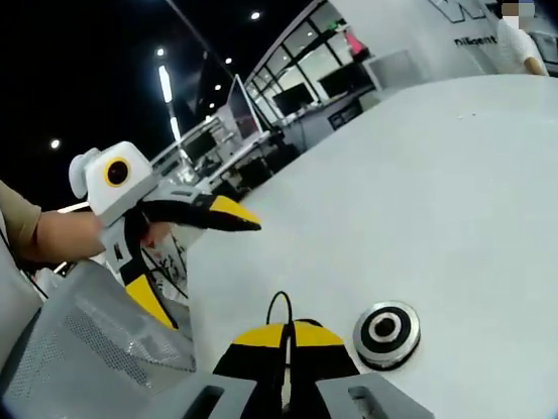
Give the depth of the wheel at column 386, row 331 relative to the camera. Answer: 9.8 centimeters
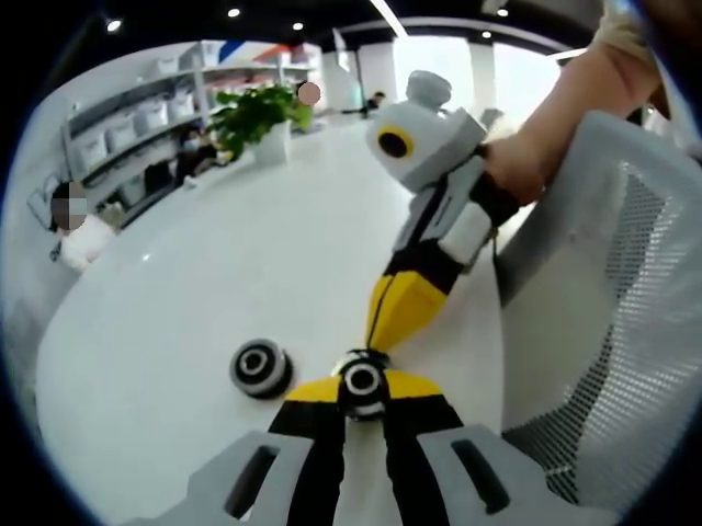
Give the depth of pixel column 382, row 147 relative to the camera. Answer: 15.4 centimeters
